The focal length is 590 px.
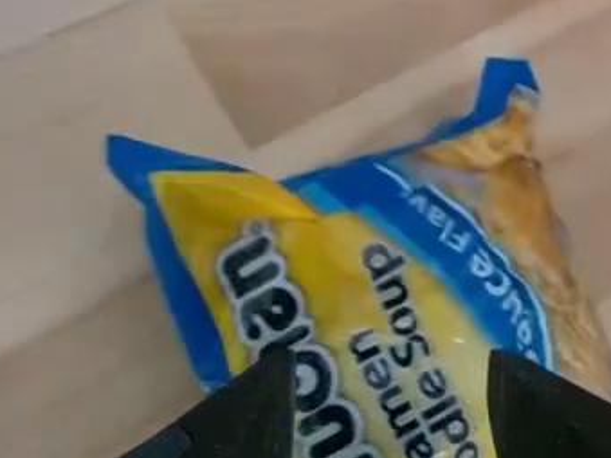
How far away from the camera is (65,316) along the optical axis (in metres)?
0.141

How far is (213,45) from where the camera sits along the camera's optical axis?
0.161 m

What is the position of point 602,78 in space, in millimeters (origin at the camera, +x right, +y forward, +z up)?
(103, 199, 52)

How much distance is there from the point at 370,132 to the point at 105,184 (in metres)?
0.074

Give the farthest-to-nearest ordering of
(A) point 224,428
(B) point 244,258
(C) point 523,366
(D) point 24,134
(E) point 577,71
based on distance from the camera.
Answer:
(E) point 577,71, (D) point 24,134, (B) point 244,258, (C) point 523,366, (A) point 224,428

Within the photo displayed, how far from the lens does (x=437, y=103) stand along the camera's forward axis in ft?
0.585

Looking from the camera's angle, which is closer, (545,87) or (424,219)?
(424,219)

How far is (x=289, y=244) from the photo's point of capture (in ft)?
0.393

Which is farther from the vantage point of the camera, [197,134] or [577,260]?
[577,260]

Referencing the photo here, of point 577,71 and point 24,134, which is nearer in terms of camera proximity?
point 24,134

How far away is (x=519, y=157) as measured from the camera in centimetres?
15.1

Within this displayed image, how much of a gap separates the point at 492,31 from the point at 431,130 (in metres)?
0.042

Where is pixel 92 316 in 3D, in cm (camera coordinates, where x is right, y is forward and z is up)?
(-5.2, 14.3, -2.1)

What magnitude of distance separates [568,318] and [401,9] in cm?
10.2

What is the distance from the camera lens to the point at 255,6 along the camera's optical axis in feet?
0.543

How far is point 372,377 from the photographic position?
12.0cm

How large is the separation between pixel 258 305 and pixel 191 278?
16 mm

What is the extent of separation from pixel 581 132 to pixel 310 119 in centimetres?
9.5

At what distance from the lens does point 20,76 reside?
146 mm

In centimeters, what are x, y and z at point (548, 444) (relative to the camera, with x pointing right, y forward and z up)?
(3.4, 7.7, -3.0)

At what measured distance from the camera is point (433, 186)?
13.6cm

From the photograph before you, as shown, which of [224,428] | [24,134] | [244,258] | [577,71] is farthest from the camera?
[577,71]

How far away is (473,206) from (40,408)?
0.370 ft
